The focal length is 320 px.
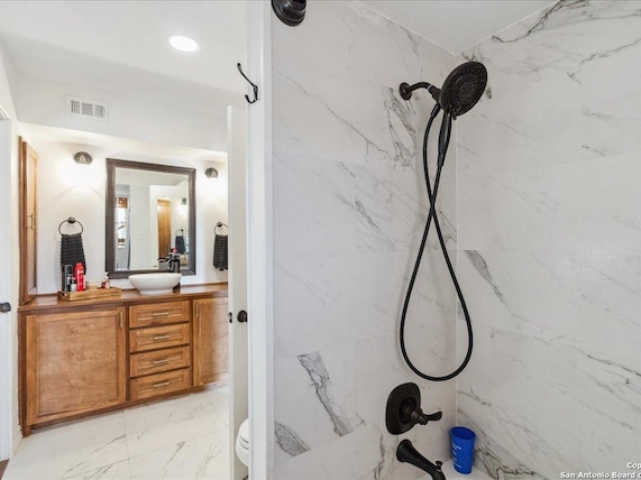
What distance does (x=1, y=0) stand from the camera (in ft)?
5.53

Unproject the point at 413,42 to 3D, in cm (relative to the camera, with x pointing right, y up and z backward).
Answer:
(40, 85, -137)

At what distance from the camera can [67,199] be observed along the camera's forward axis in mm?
2952

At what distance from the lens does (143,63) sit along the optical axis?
228 cm

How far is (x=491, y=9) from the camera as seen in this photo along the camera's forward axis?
123 centimetres

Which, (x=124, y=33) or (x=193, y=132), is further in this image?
(x=193, y=132)

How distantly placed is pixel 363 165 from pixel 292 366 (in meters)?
0.75

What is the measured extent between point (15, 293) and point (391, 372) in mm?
2500

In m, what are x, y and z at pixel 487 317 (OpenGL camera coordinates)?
(0.74, -0.34, -1.40)

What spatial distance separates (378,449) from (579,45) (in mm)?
1659

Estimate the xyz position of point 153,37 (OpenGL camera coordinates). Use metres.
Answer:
(-1.01, 1.23, -1.99)

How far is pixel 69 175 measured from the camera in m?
2.95

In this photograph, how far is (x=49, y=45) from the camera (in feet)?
6.80

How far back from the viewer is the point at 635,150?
1000mm

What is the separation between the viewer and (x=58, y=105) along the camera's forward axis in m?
2.52

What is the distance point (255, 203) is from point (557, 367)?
125cm

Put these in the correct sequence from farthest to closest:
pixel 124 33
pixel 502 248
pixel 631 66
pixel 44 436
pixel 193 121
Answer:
pixel 193 121, pixel 44 436, pixel 124 33, pixel 502 248, pixel 631 66

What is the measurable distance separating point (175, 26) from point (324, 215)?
5.29 feet

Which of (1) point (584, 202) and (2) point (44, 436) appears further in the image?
(2) point (44, 436)

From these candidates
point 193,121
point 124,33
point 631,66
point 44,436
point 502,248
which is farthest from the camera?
point 193,121

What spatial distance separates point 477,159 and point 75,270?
3145 millimetres

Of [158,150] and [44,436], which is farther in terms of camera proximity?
[158,150]

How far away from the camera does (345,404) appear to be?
1.15 meters
